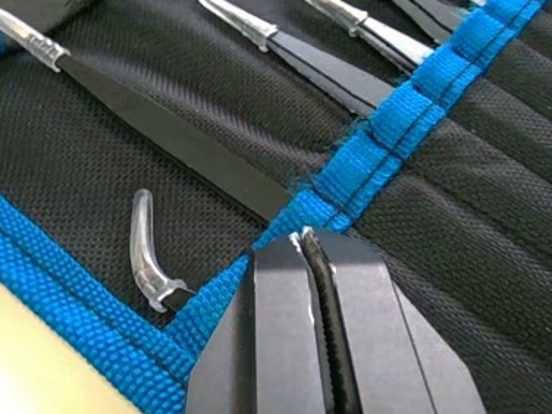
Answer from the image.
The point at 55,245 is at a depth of 105 mm.
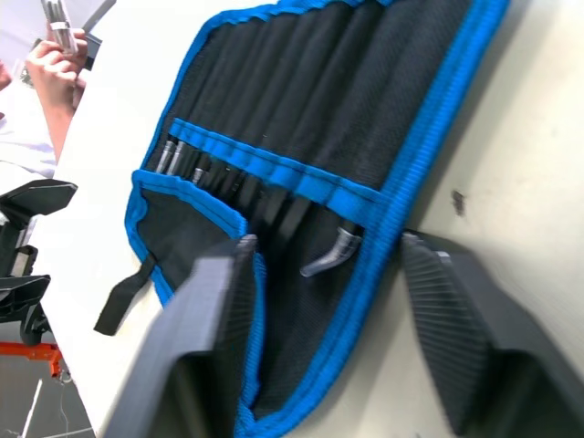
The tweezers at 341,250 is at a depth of 99 mm.
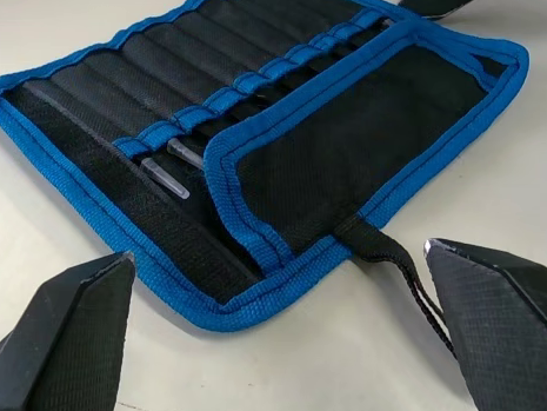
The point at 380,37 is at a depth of 235 mm.
